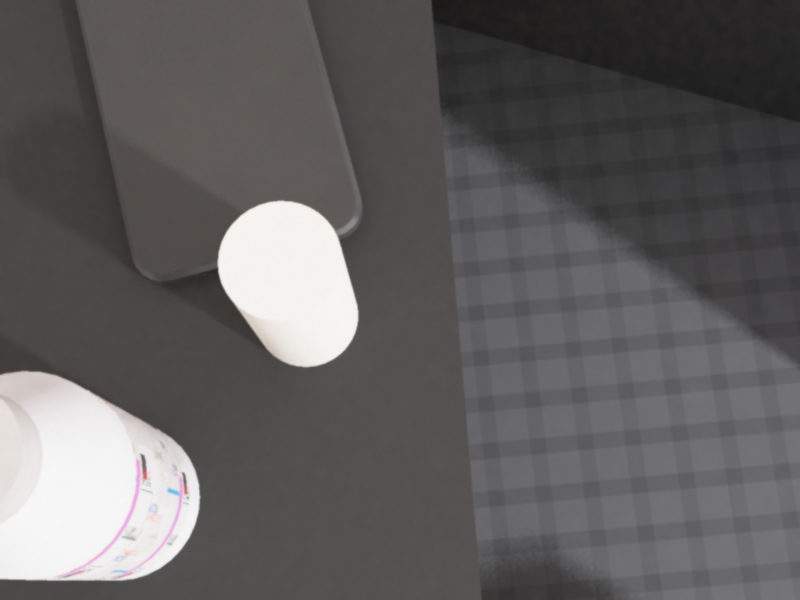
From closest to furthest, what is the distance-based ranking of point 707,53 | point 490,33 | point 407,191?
point 407,191 < point 707,53 < point 490,33

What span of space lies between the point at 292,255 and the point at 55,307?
0.359 feet

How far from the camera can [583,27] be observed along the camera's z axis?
0.586 meters

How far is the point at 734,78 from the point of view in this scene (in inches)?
23.13

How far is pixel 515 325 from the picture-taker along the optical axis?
592mm

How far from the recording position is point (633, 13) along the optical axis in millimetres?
558

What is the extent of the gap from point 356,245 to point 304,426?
6.2 centimetres

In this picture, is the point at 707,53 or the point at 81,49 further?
the point at 707,53

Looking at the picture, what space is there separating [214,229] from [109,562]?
0.392 feet

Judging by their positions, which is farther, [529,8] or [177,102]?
[529,8]

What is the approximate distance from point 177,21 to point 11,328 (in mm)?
117

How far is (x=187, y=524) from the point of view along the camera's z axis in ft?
1.161

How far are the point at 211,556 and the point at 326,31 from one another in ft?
0.591

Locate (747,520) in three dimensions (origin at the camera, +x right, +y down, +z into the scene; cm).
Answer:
(16.9, 10.7, 56.6)

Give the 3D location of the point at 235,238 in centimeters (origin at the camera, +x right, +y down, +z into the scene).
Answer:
(-4.4, -1.7, 31.4)

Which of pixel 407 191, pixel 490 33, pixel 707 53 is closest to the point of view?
pixel 407 191

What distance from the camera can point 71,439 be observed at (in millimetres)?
261

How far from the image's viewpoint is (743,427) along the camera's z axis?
57.7 centimetres

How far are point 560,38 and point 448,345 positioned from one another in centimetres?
28.3

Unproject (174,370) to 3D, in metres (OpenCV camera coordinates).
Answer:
(-0.073, 0.023, 0.375)

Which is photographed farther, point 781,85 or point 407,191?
point 781,85

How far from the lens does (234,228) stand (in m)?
0.315

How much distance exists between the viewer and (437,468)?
0.365 meters
